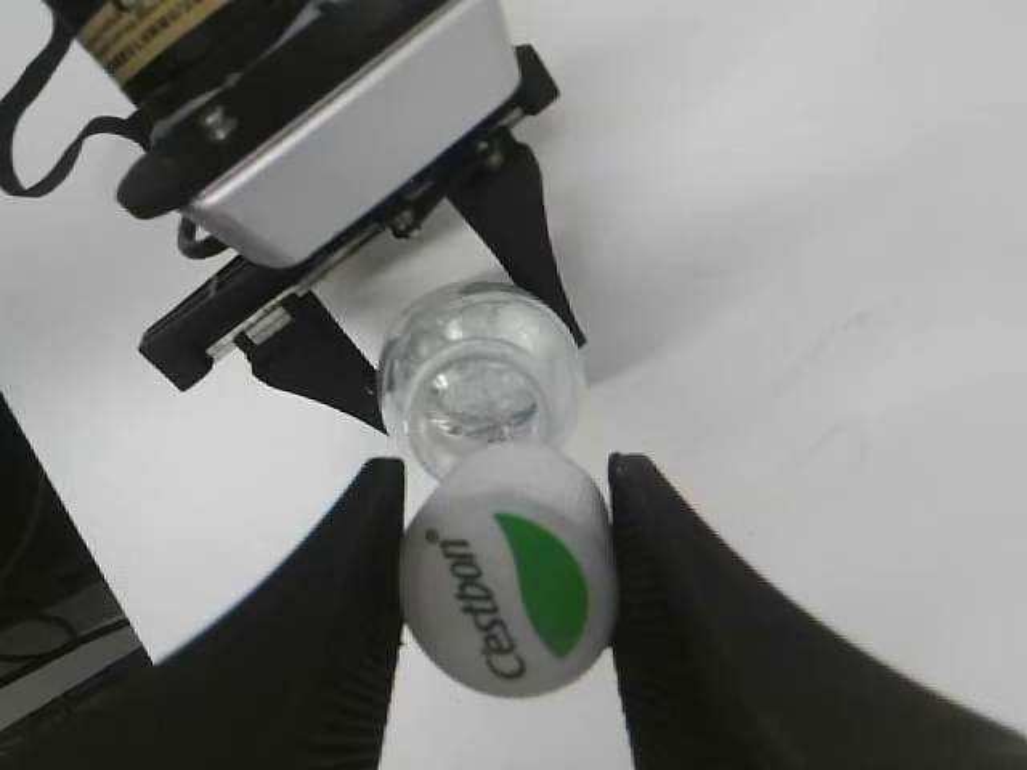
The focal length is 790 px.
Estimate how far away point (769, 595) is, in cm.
8.1
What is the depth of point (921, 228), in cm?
32.2
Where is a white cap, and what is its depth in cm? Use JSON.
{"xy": [507, 573], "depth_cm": 10.6}
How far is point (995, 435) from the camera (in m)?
0.330
